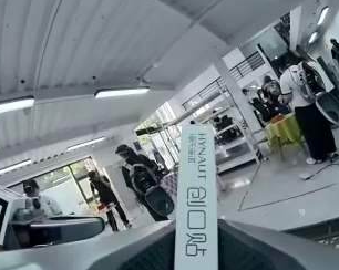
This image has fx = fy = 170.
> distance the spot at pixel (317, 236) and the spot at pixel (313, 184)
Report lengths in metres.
1.57 m
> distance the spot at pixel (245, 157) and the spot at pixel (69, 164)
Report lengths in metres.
5.26 m
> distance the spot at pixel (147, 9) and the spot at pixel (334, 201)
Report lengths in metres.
2.95 m
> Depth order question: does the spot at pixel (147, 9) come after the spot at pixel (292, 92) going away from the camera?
yes
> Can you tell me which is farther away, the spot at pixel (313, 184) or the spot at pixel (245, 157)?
the spot at pixel (245, 157)
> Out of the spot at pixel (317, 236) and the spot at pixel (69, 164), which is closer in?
the spot at pixel (317, 236)
